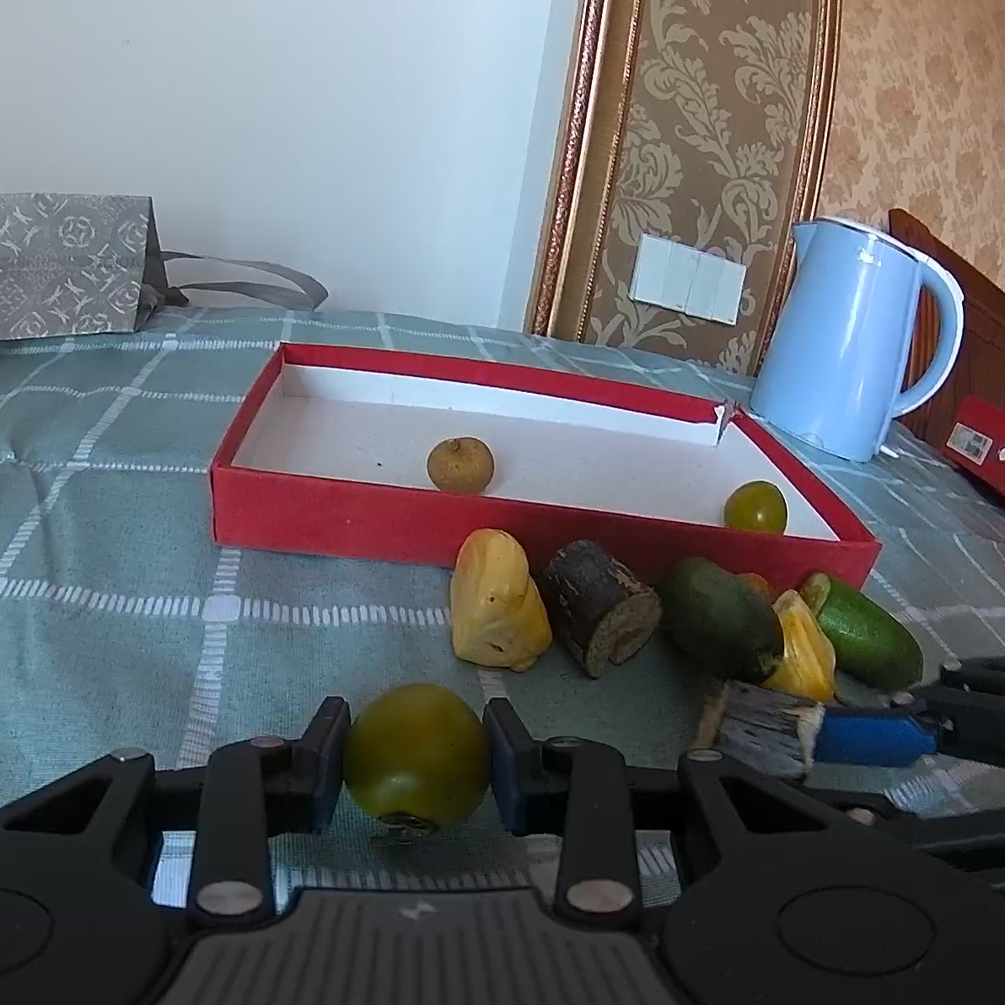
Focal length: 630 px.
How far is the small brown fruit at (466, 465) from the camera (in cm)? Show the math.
Physical span ~ 3.0 cm
Edges: (427, 465), (494, 465)
Apparent span = 494 - 427 = 67 px
Distance = focal length * physical span / apparent span = 630 * 3.0 / 67 = 28.2 cm
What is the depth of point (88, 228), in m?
0.41
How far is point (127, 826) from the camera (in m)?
0.08
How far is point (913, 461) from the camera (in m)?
0.59
